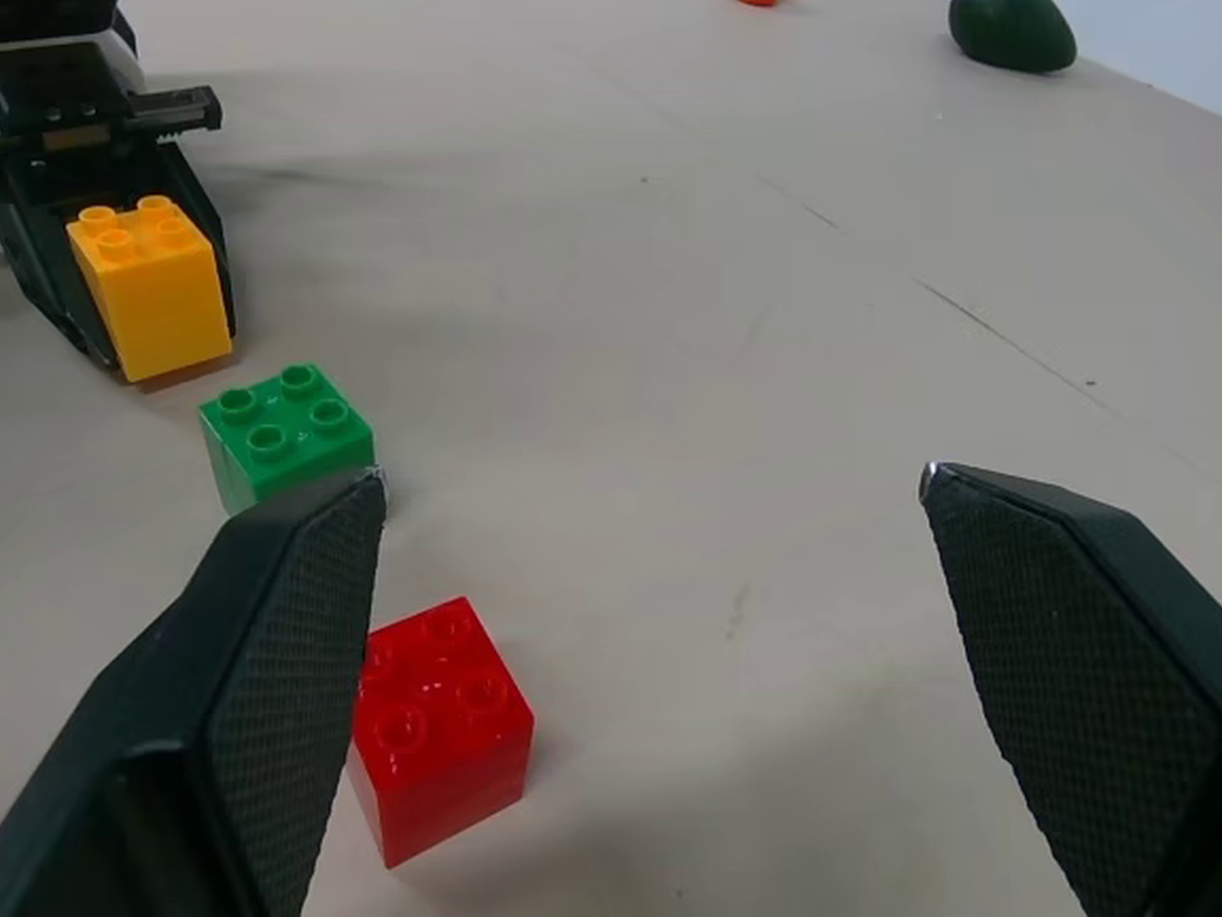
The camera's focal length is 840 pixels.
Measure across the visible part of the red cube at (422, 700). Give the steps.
True size ≈ 4.3 cm
Edges: (392, 625), (473, 823)
Size in pixels = √((473 − 392)² + (823 − 625)²) = 214 px
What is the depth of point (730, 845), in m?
0.166
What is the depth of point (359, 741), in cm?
14.3
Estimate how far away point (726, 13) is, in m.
0.582
